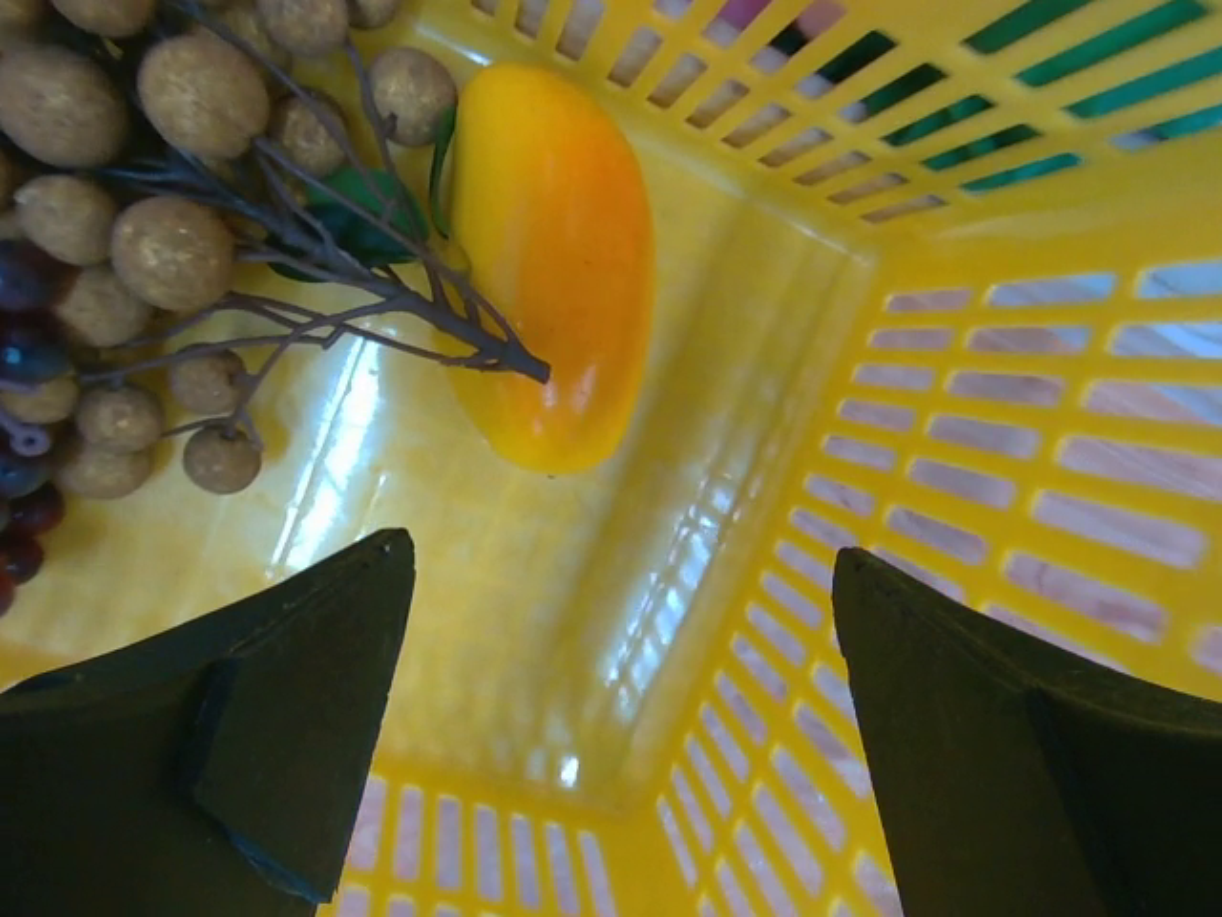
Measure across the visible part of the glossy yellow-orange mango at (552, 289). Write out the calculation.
Real size: about 11.6 cm
Edges: (552, 73), (552, 472)
Size in the image = 472 - 73 = 399 px
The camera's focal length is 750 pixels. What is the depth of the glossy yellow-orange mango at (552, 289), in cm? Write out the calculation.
Distance from the camera = focal length * real size / size in the image = 750 * 11.6 / 399 = 21.8 cm
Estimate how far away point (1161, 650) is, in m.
0.15
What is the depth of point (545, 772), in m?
0.30
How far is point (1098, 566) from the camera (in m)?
0.17
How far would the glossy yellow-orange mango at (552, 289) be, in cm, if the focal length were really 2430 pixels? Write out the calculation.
Distance from the camera = focal length * real size / size in the image = 2430 * 11.6 / 399 = 70.6 cm
